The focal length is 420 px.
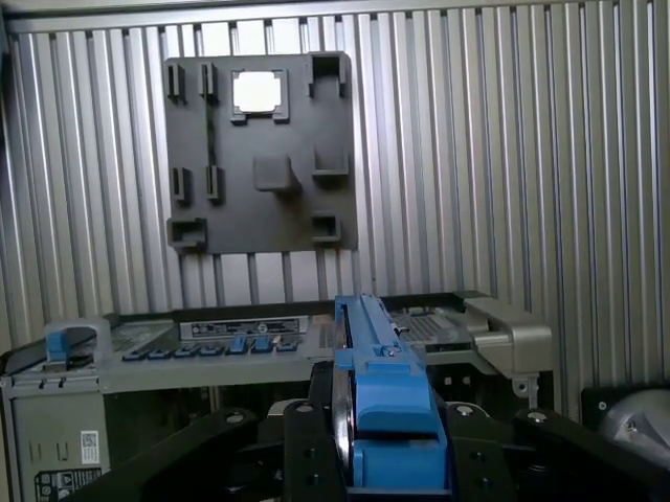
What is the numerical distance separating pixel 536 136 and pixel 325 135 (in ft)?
0.800

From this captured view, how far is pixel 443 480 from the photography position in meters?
0.097

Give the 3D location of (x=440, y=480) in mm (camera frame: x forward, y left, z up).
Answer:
(98, -25, -53)

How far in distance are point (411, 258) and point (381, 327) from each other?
314 millimetres

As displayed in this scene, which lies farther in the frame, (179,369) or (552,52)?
(552,52)

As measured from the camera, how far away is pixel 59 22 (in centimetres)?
45.1

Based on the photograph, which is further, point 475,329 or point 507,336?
point 475,329

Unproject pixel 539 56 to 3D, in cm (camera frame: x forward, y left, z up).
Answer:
(47.3, -23.7, 23.1)

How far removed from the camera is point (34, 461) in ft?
1.011

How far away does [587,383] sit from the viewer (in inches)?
19.57

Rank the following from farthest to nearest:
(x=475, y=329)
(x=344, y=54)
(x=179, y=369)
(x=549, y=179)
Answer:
1. (x=549, y=179)
2. (x=344, y=54)
3. (x=475, y=329)
4. (x=179, y=369)

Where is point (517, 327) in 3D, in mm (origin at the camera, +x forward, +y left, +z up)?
(317, -141, -55)

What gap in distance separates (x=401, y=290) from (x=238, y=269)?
0.187m

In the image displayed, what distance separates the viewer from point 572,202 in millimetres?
478

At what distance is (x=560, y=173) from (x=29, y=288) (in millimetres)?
617

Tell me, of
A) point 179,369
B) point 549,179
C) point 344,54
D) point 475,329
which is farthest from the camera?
point 549,179

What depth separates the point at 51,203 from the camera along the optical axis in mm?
457

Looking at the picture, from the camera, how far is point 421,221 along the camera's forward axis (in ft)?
1.550

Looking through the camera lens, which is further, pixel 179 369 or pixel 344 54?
pixel 344 54

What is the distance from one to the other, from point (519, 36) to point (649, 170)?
0.219 meters

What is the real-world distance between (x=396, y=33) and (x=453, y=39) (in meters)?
0.067

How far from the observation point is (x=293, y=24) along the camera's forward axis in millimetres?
461

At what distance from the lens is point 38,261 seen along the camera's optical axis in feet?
1.502
